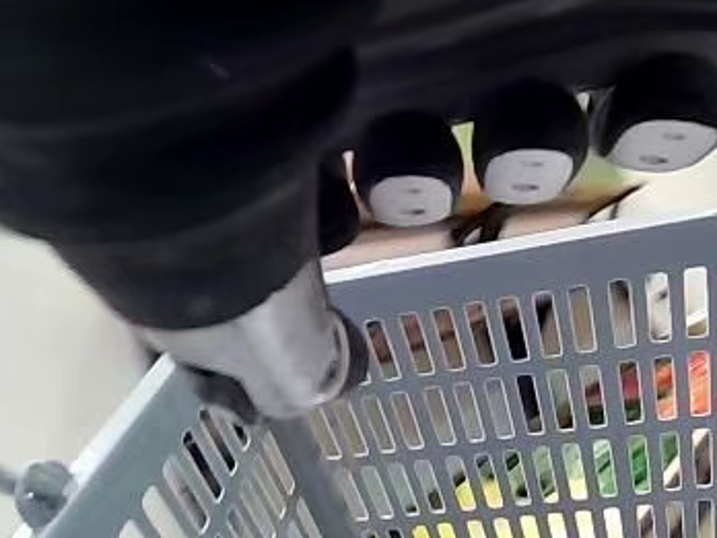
more distant: the basket at column 573, row 423 or the spot at pixel column 647, row 15:
basket at column 573, row 423
the basket at column 573, row 423 to the spot at pixel column 639, row 384 dist (centimeters):
4.1
the spot at pixel column 250, row 238 distance from lens (centimeters):
7.2
the spot at pixel column 250, row 238 / the spot at pixel column 404, row 477 distance (centimeters):
29.1
est. distance the spot at pixel column 647, row 15 to the spot at pixel column 340, row 176 (centimeters):
6.2
viewer distance to the spot at pixel column 639, row 384 (centimeters):
28.6
nearer item, the spot at pixel column 404, row 477 vs the spot at pixel column 211, row 326:
spot at pixel column 211, row 326
